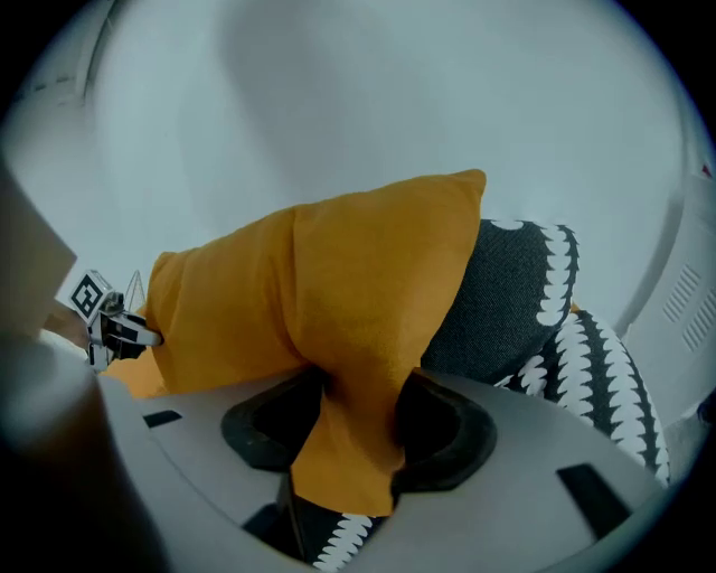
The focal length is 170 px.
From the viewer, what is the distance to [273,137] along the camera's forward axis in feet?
0.669

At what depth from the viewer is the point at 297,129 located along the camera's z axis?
0.196 metres

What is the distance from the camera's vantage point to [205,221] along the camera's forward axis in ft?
1.075

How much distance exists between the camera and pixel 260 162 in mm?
231

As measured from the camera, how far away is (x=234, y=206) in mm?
289

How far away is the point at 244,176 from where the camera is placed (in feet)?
0.817

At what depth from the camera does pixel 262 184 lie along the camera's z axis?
0.830 feet

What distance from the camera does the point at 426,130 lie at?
17.2 cm

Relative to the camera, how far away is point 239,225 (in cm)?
31.5
